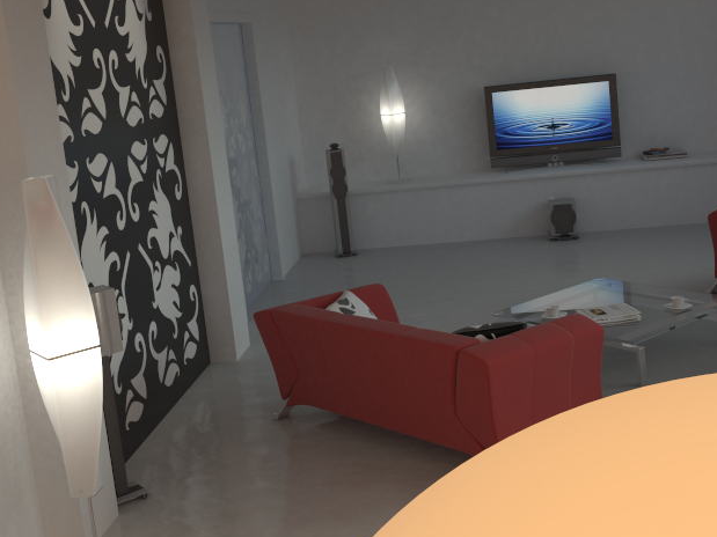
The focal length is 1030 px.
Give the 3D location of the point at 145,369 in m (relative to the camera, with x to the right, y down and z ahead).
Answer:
(-1.28, 0.61, 6.21)

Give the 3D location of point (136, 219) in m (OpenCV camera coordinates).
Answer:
(-1.35, -0.30, 6.21)

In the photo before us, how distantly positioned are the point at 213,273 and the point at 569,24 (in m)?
5.38

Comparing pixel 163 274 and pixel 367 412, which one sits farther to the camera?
pixel 163 274

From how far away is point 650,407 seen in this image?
122 centimetres

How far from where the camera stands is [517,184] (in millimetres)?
10620

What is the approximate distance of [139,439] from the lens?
6049mm

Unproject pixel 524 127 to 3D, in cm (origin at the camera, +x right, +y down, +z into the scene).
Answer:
(175, -149, 1083)

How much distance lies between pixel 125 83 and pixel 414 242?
17.1ft

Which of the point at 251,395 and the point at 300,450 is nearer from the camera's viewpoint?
the point at 300,450

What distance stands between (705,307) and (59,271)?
4.18 metres

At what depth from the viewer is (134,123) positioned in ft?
20.6

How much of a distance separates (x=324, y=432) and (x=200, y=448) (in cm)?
71

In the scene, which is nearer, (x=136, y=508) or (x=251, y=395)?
(x=136, y=508)

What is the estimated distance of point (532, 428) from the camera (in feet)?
4.29

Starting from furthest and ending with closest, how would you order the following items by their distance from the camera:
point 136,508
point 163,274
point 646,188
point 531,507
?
1. point 646,188
2. point 163,274
3. point 136,508
4. point 531,507

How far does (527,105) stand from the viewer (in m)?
10.8

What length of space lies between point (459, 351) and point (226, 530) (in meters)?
1.37

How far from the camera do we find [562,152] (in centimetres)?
1085

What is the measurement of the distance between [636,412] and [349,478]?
13.8 ft

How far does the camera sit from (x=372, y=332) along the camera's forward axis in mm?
5228

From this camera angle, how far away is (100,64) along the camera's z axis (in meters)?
5.79

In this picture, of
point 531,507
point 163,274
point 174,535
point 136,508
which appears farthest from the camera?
point 163,274
